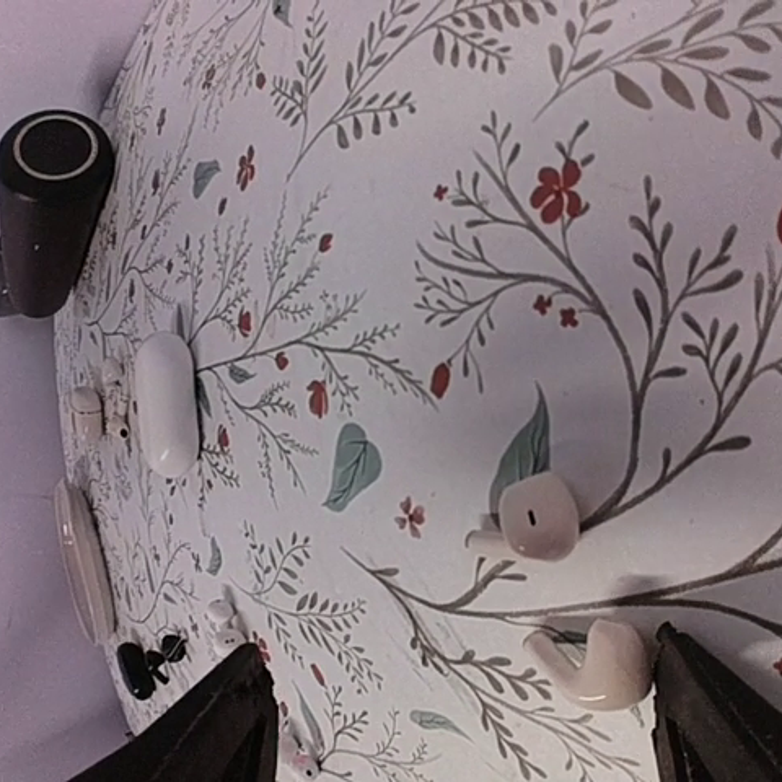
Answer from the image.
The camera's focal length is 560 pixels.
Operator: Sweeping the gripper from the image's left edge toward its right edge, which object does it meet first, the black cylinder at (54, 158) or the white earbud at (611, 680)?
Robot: The black cylinder
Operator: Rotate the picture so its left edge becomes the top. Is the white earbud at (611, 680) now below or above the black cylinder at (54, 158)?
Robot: Below
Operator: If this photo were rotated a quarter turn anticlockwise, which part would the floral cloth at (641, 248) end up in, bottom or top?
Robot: Top
